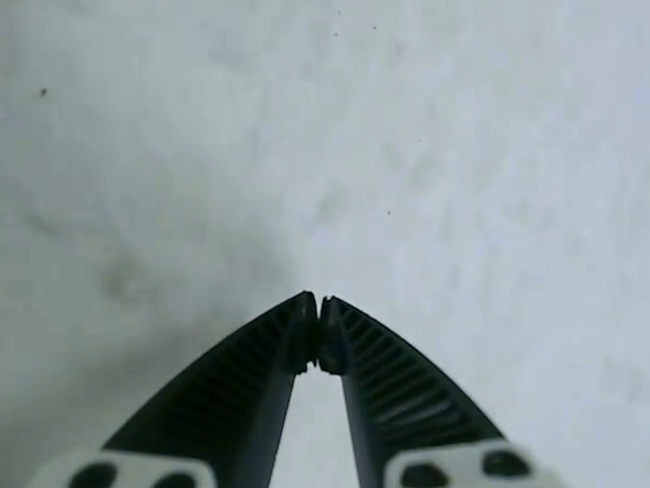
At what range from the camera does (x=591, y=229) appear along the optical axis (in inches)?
7.55

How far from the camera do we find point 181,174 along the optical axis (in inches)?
5.56

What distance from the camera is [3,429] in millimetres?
123

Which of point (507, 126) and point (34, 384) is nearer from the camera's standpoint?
point (34, 384)

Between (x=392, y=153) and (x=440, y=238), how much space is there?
0.108 feet

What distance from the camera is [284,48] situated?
15.4 cm

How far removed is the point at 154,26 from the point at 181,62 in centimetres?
1.2

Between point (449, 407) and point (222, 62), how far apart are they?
0.113 m

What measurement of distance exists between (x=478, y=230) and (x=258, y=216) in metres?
0.078

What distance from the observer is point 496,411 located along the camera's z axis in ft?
0.557

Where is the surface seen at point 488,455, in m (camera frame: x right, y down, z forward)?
(0.026, 0.033, 0.078)

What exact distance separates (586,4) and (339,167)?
0.133 metres

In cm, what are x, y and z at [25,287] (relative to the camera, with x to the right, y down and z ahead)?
(-7.4, 1.1, 12.7)

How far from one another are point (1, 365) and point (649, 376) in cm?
22.1

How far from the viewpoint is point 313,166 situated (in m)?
0.155

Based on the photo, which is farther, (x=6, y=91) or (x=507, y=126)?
(x=507, y=126)

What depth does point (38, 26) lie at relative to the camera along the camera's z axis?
132 millimetres

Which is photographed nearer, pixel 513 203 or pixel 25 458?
pixel 25 458

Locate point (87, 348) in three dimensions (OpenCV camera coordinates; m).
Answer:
(-0.061, 0.027, 0.130)

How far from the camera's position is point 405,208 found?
164mm

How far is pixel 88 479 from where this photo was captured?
7.6 centimetres
